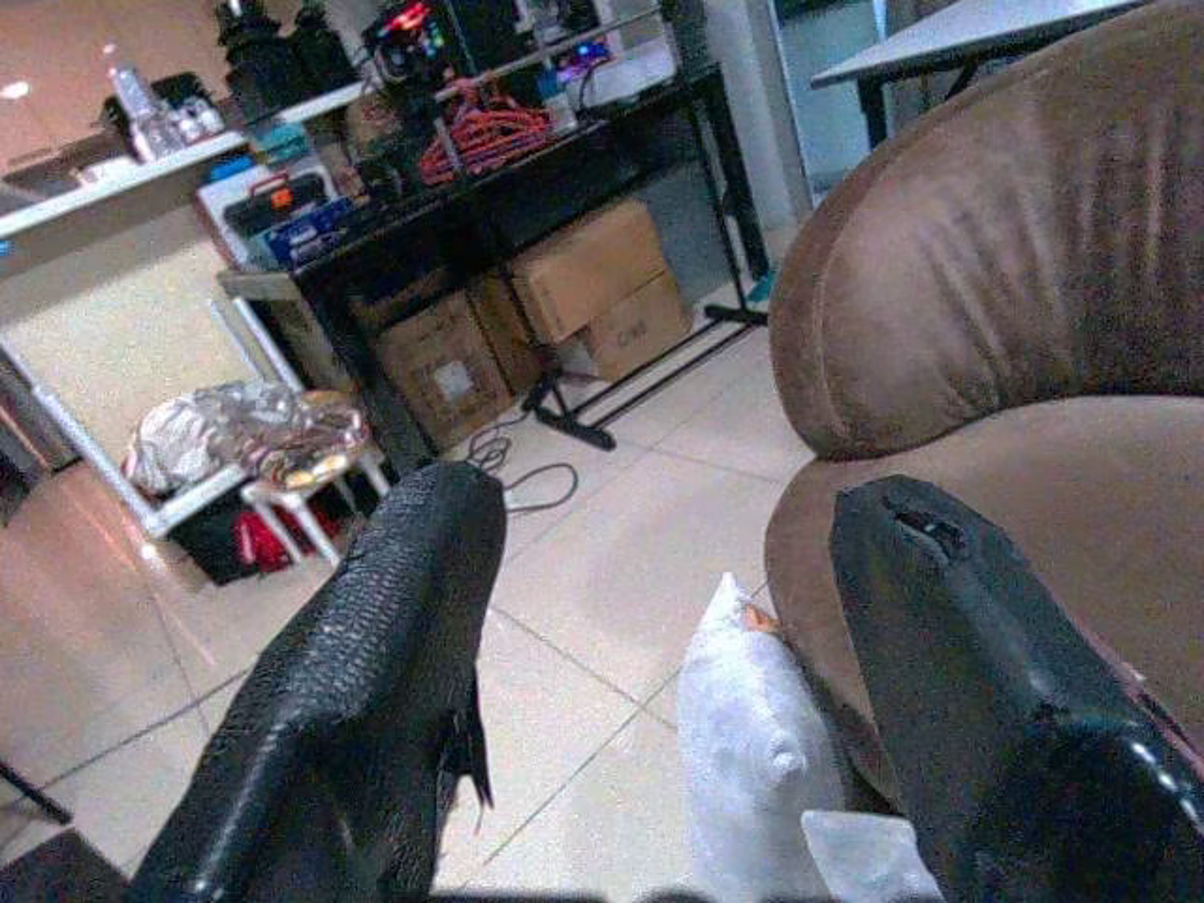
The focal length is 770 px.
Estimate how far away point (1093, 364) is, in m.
0.837
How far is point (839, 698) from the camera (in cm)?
68.5
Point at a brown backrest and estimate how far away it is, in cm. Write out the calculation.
Position in the image: (1009, 254)
Edges: (970, 91), (1030, 401)
Span in pixels = sqrt((1030 - 970)^2 + (401 - 91)^2) = 316 px
Real span: about 35.6 cm
Distance = focal length * real span / span in pixels = 770 * 35.6 / 316 = 86.7 cm
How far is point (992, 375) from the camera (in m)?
0.867
